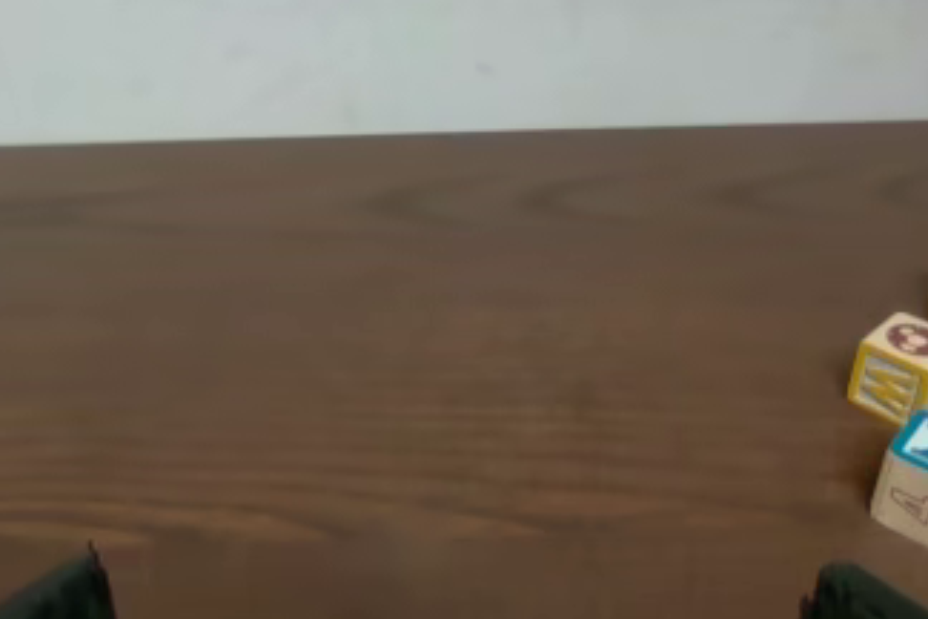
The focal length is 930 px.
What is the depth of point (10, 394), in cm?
39.1
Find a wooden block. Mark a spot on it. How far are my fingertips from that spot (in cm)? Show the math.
Where the fingertips would meet: at (450, 609), depth ~ 9.5 cm
Wooden block: at (906, 362), depth ~ 34.5 cm
Ahead = object depth - fingertip depth = 34.5 - 9.5 = 25.0 cm
Right of the fingertips ~ 16.7 cm
Down from the fingertips ~ -0.3 cm
Total distance = sqrt(ahead**2 + right**2 + down**2) = sqrt(25.0**2 + 16.7**2 + (-0.3)**2) = 30.1 cm
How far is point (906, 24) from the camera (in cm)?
57.2
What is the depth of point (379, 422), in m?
0.370
